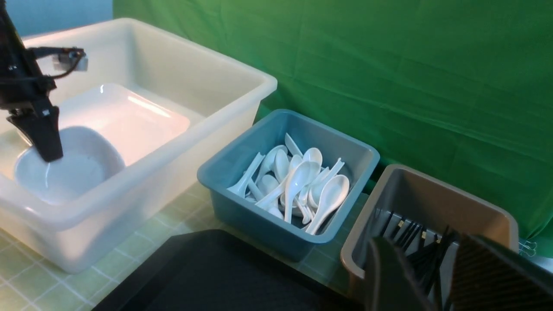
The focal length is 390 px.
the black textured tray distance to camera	56 cm
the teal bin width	22 cm
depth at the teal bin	57 cm
